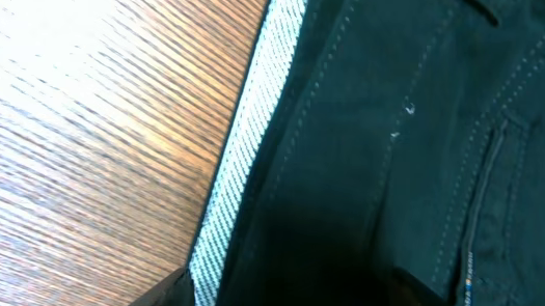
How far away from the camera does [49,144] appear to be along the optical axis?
0.111 metres

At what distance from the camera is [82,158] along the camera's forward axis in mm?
113

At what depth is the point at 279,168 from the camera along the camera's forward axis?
0.113 m

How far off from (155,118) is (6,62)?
44 mm

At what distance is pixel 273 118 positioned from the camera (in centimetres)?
11.5

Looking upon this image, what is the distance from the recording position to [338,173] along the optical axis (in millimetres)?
115

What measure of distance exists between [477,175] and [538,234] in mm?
45

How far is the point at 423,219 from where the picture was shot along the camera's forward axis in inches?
4.86

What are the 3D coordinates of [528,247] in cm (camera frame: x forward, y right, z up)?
(13.5, 11.0, -4.1)

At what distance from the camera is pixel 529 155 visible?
134 mm

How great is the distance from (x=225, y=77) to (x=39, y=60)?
0.188 ft

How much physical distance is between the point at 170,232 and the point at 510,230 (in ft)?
0.445

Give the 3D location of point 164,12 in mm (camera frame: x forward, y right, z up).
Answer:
(119, -37, 48)

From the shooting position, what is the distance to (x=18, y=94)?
10.8cm

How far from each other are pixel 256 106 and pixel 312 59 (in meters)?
0.025

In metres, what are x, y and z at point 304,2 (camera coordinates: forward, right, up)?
(0.116, 0.011, 0.051)

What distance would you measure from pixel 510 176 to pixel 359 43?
0.277 ft

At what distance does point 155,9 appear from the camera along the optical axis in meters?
0.118
